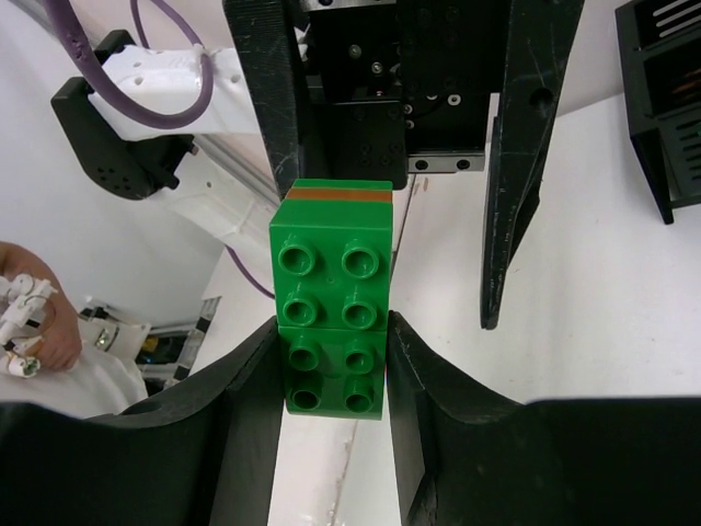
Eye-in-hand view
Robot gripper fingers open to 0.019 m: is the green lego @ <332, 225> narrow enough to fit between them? no
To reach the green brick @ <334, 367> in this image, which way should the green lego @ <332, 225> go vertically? down
